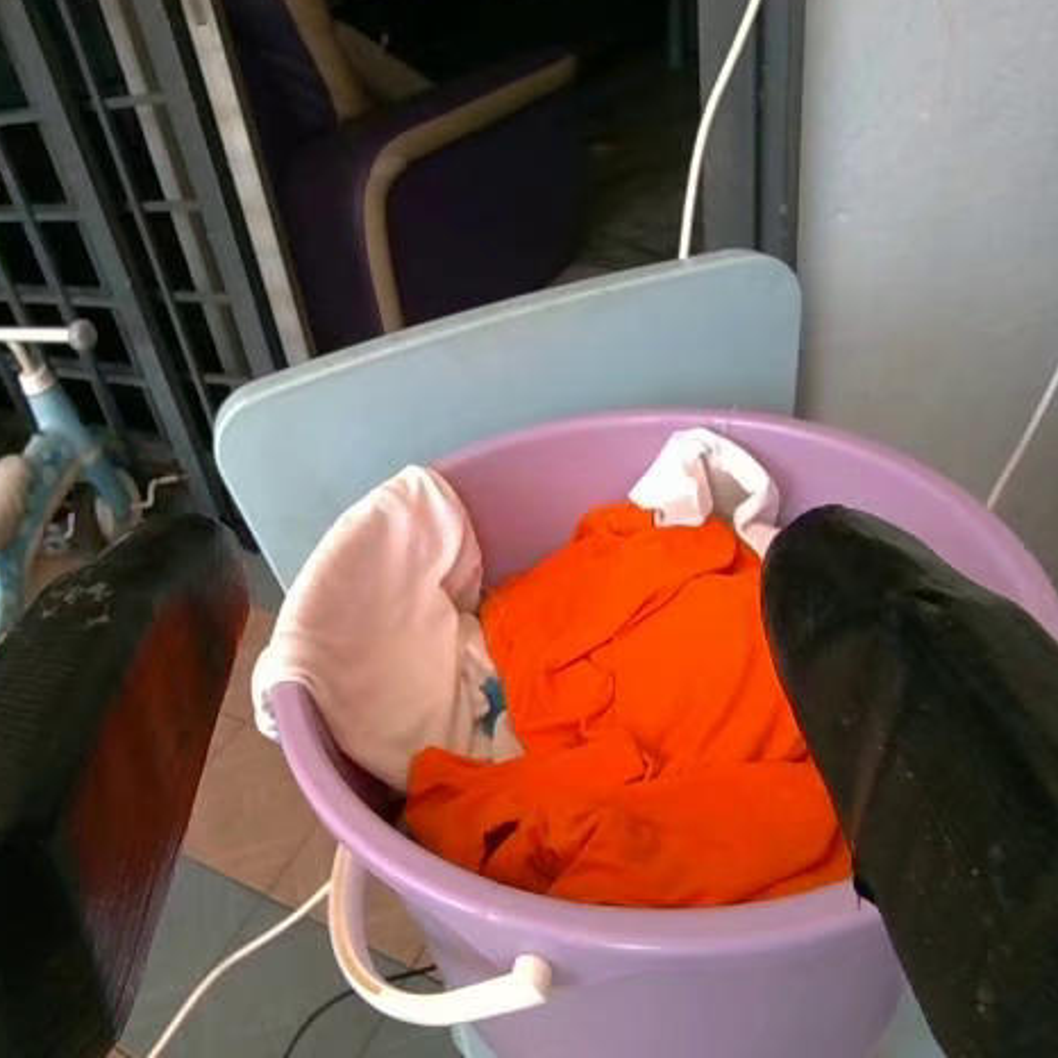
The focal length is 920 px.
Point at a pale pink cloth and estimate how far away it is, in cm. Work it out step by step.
Pixel: (380, 632)
Edges: (347, 510), (394, 786)
Span in pixels = √((394 − 347)² + (786 − 510)²) = 280 px
Actual span ≈ 14.6 cm
Distance = focal length × actual span / span in pixels = 920 × 14.6 / 280 = 48.0 cm
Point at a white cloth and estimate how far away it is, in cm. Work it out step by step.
Pixel: (702, 473)
Edges: (696, 525), (736, 446)
Span in pixels = √((736 − 696)² + (525 − 446)²) = 89 px
Actual span ≈ 5.1 cm
Distance = focal length × actual span / span in pixels = 920 × 5.1 / 89 = 52.7 cm
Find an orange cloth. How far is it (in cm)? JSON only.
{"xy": [661, 786], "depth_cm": 39.4}
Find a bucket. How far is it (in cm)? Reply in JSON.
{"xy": [793, 977], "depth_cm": 28.5}
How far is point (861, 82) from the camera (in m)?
0.82
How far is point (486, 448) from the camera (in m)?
0.55
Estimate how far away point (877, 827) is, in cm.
7.9
